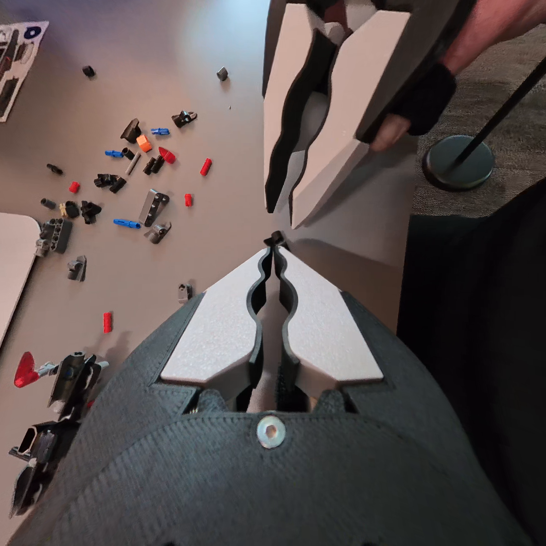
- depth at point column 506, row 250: 5 in.
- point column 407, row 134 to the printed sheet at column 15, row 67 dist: 18 in.
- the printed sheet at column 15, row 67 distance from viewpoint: 11 in.
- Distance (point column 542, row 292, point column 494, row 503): 4 in.
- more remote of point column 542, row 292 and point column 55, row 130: Point column 55, row 130.
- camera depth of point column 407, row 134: 7 in.
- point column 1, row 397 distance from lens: 7 in.
